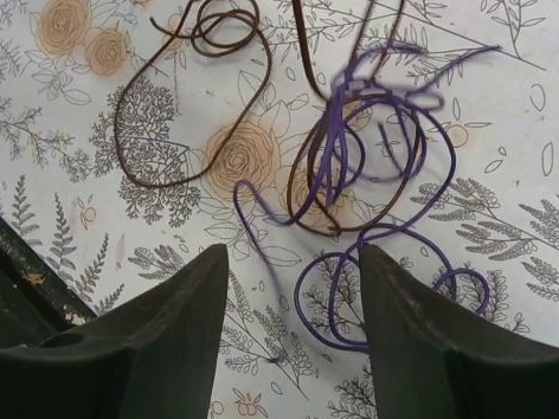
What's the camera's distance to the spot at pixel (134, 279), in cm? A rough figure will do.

Somewhere near 24 centimeters.

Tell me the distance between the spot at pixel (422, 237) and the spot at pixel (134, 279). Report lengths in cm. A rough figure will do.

It comes to 14 centimeters.

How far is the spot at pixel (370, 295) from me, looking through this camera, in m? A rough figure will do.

Approximately 0.13 meters.

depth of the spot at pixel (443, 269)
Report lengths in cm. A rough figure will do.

Looks like 18 centimeters.

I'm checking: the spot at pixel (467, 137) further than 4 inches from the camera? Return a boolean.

true

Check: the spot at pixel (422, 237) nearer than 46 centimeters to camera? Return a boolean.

true

